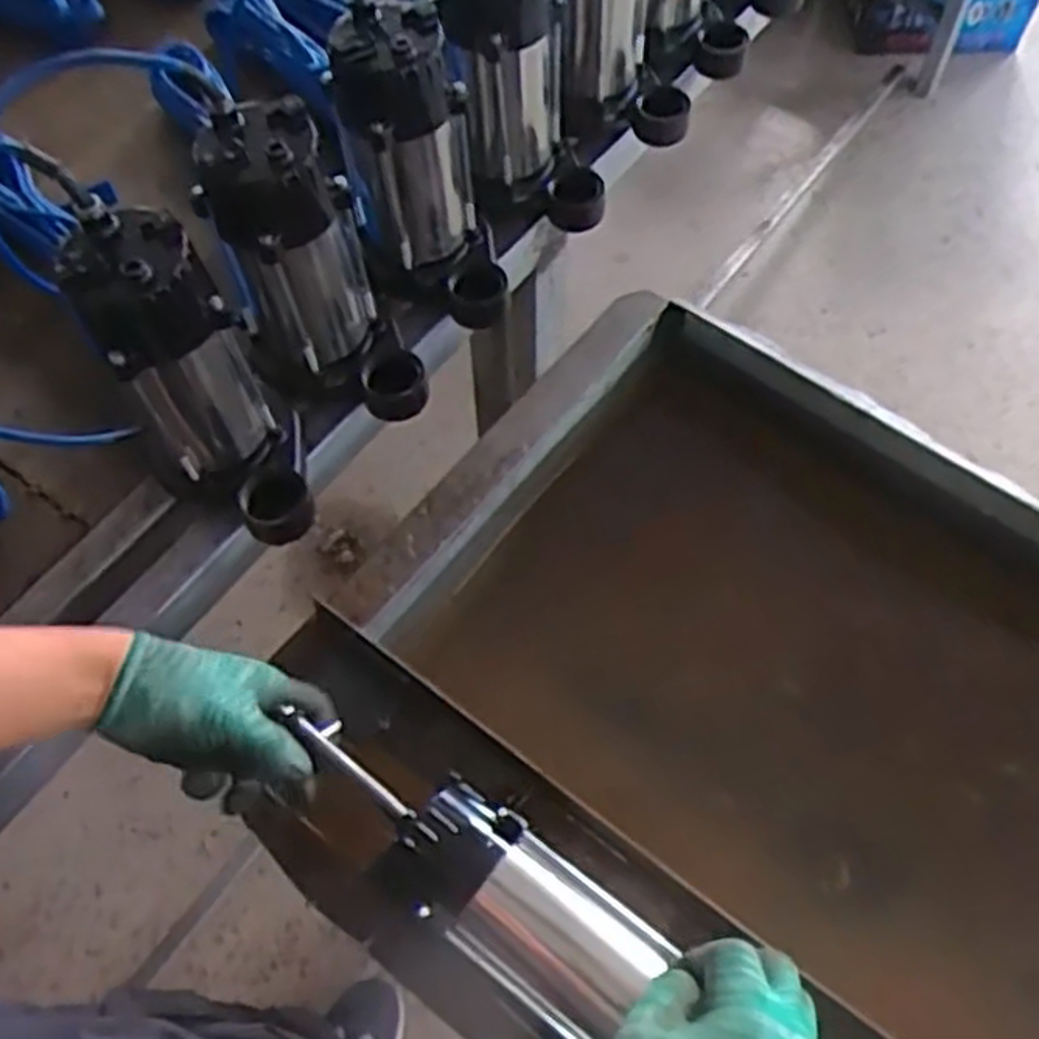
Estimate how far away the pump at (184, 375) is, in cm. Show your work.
Edges: (90, 215), (288, 543)
True size: about 27.6 cm
Size in the image = sqrt((288 - 90)^2 + (543 - 215)^2) = 383 px
Focal length: about 990 px
Distance = focal length * true size / size in the image = 990 * 27.6 / 383 = 71.3 cm
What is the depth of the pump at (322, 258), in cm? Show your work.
Edges: (247, 101), (382, 420)
True size: about 27.1 cm
Size in the image = sqrt((382 - 247)^2 + (420 - 101)^2) = 346 px
Distance = focal length * true size / size in the image = 990 * 27.1 / 346 = 77.5 cm
